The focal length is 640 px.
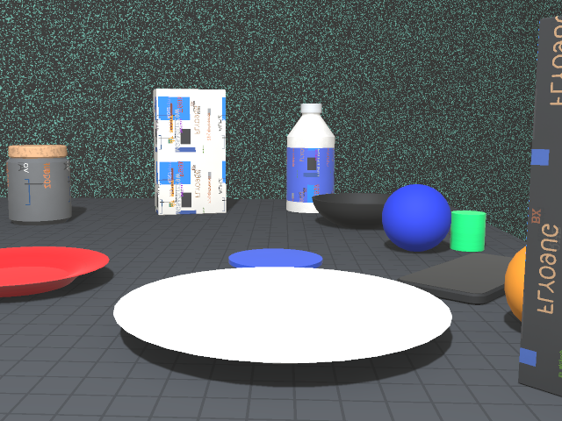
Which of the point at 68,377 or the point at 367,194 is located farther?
the point at 367,194

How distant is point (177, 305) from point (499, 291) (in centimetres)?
23.1

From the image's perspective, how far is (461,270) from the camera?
1.714 feet

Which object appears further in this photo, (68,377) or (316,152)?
(316,152)

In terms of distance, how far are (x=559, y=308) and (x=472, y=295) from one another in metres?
0.155

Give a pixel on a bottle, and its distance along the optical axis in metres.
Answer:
(309,160), 0.906 metres

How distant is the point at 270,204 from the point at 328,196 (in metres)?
0.181

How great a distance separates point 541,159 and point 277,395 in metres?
0.162

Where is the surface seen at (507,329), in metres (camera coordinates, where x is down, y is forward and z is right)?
(0.073, 0.399, 0.139)

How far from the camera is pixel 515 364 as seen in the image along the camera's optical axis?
34.1cm

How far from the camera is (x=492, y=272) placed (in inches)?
20.37

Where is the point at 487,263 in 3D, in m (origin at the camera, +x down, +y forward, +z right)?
(0.045, 0.550, 0.175)

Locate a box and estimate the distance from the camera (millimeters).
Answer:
(190, 151), 881 millimeters

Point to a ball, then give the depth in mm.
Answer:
(416, 217), 607 mm

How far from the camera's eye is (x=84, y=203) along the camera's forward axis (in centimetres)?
100.2

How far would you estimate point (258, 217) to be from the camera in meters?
0.872

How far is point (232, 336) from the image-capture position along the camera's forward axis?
1.200 ft

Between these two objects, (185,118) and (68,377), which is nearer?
(68,377)

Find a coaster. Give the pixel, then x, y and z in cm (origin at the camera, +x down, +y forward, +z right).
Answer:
(275,259), at (4.4, 57.9, -0.5)

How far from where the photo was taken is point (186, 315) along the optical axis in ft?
1.318

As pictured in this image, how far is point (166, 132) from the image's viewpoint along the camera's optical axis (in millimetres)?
868
